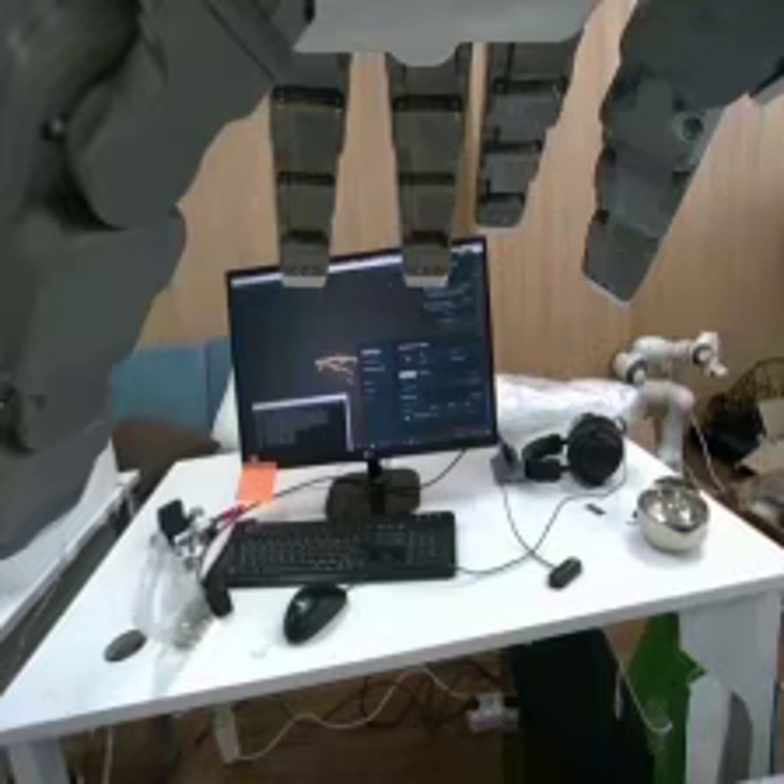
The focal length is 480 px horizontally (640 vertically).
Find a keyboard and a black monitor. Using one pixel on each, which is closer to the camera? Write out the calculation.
Keyboard: pixel (397, 547), depth ~ 85.8 cm
Black monitor: pixel (369, 365), depth ~ 99.8 cm
Comparison: 85.8 < 99.8
Closer: keyboard
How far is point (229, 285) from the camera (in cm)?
100.1
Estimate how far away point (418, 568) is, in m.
0.81
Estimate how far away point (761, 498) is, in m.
1.98
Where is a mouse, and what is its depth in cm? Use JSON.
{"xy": [313, 607], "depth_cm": 72.2}
